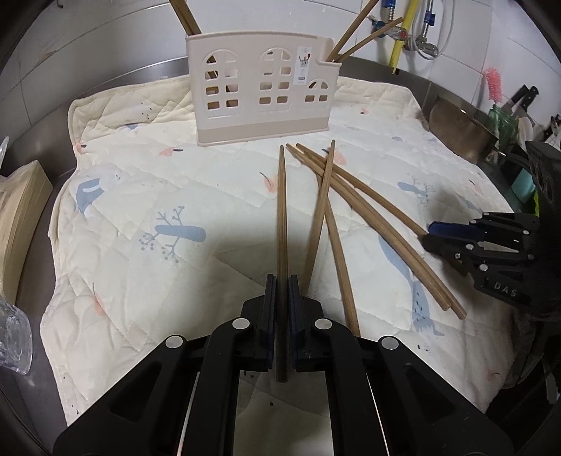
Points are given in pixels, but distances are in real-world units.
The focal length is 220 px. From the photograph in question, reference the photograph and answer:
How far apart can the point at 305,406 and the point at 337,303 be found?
0.071m

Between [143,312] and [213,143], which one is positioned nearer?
[143,312]

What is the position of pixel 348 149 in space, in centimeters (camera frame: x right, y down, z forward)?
(8.7, -10.3, 26.3)

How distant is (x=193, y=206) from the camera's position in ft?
0.592

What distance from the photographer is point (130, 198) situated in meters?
0.181

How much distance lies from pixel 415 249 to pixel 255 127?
22.8 centimetres

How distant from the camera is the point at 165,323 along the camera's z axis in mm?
115

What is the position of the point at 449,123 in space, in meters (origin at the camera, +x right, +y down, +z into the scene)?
(0.344, -0.213, 0.306)

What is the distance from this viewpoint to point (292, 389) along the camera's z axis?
9.8 cm

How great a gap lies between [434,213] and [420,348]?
0.152 meters

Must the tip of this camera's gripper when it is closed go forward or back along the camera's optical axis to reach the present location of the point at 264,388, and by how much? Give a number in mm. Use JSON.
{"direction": "back", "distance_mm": 33}

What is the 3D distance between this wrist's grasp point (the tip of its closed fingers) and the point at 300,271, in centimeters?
2.3

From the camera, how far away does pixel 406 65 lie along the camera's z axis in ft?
1.243

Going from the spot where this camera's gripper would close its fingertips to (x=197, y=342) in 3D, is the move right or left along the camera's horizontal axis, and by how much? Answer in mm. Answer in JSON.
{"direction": "left", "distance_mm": 32}

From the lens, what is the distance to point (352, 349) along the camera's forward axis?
0.201 feet

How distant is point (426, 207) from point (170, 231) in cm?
26.1

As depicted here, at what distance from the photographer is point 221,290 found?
0.445 ft

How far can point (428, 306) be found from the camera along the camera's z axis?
13.3 cm

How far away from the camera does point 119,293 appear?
0.121 meters

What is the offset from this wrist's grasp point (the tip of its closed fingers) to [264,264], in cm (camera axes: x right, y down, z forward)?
(-1.3, -0.8, 2.1)

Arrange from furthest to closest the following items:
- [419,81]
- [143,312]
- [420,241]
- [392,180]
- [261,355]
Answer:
[419,81] > [392,180] > [420,241] > [143,312] > [261,355]

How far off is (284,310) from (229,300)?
37 millimetres

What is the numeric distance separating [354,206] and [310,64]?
0.179m

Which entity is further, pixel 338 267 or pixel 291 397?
pixel 338 267

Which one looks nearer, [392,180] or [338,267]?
[338,267]

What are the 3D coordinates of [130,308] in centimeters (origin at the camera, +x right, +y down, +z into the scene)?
(-10.7, 5.7, 11.6)

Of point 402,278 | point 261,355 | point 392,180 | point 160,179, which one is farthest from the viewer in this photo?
point 392,180
